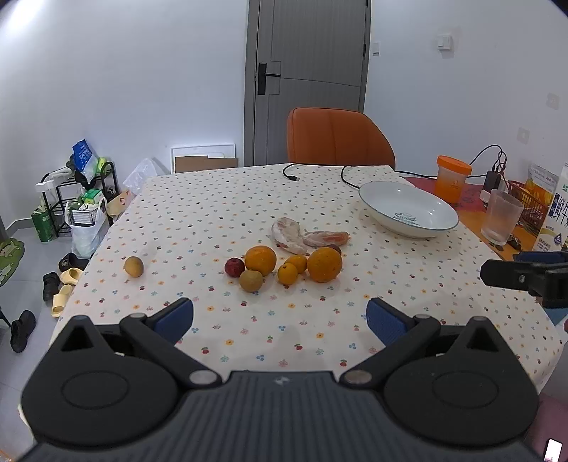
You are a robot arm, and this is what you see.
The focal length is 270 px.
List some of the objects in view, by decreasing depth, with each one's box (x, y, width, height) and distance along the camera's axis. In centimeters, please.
1. black metal rack: [42, 161, 77, 76]; 160.5 cm
2. white plastic bag: [123, 158, 35, 37]; 158.3 cm
3. white plastic bag: [64, 198, 45, 60]; 141.1 cm
4. black shoe: [59, 253, 30, 19]; 134.3 cm
5. brown leather chair: [287, 108, 108, 61]; 88.7 cm
6. orange plastic jar: [434, 156, 38, 48]; 56.9 cm
7. white plate: [359, 182, 100, 56]; 51.4 cm
8. clear plastic cup: [481, 189, 43, 57]; 40.0 cm
9. orange fruit: [285, 255, 22, 19]; 33.3 cm
10. brown round fruit: [224, 258, 22, 20]; 32.1 cm
11. orange fruit: [244, 246, 33, 30]; 32.0 cm
12. orange fruit: [277, 263, 21, 22]; 31.4 cm
13. orange fruit: [307, 247, 35, 36]; 31.3 cm
14. brown round fruit: [124, 256, 20, 22]; 30.3 cm
15. brown round fruit: [239, 270, 24, 22]; 29.9 cm

